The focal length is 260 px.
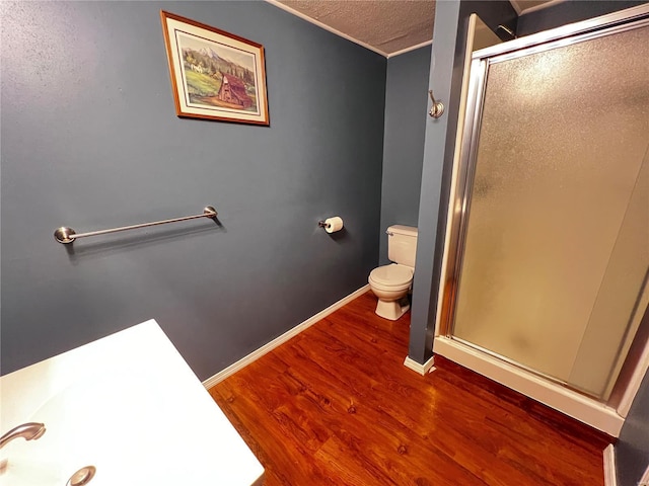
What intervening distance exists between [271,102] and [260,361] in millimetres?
1665

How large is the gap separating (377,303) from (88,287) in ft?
6.71

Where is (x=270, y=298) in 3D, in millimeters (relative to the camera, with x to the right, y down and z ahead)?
(-375, 382, 1792)

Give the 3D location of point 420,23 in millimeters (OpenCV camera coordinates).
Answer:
(621, -1423, 1681)

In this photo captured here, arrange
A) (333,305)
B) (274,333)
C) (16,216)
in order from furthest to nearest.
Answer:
(333,305), (274,333), (16,216)

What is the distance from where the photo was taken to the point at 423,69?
2.01m

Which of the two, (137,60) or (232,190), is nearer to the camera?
(137,60)

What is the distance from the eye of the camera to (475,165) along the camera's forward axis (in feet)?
4.40

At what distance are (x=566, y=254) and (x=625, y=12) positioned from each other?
0.92m

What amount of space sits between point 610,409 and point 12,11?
2.75 meters

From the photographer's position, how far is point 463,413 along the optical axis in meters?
1.39

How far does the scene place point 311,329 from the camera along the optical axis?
2104 millimetres

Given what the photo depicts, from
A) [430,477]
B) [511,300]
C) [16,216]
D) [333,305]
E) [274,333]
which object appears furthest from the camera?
[333,305]

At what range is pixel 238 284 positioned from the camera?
1594mm

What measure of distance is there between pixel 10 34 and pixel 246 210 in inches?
39.7

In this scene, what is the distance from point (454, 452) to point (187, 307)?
1.50 metres

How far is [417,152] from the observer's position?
7.21ft

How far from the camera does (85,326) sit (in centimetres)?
110

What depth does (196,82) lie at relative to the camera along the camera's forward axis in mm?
1215

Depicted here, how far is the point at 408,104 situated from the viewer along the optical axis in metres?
2.16

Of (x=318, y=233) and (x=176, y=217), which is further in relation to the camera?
(x=318, y=233)

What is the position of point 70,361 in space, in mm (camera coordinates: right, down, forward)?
(-844, 396, 862)

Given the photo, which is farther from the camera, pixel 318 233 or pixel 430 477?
pixel 318 233
